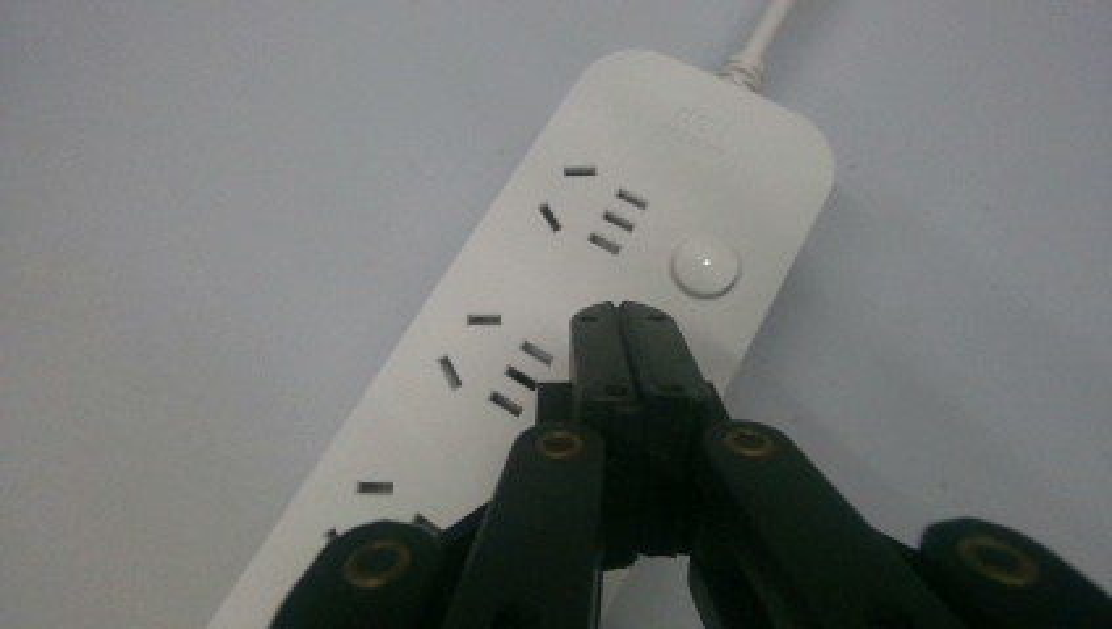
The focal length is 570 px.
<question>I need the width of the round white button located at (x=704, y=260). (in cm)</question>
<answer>Something like 1.4cm.</answer>
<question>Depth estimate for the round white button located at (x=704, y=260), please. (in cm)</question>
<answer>Looks like 12.5cm.</answer>
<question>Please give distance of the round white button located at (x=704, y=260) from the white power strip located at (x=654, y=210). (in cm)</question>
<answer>Just about 1.6cm.</answer>
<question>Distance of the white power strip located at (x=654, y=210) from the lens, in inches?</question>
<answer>It's 5.1in away.</answer>
